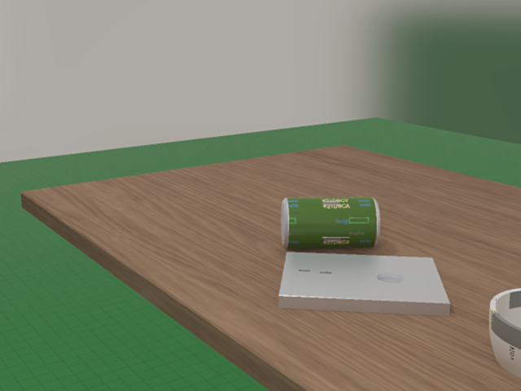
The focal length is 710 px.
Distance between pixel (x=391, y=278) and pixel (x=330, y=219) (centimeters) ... 12.6
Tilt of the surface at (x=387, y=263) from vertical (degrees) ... 90
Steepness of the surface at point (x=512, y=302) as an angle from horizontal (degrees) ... 87
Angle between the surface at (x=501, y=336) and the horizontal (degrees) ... 85
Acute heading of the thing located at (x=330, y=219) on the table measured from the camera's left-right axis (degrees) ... 3
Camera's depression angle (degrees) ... 15
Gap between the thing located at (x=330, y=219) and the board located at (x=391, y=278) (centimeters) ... 2.9
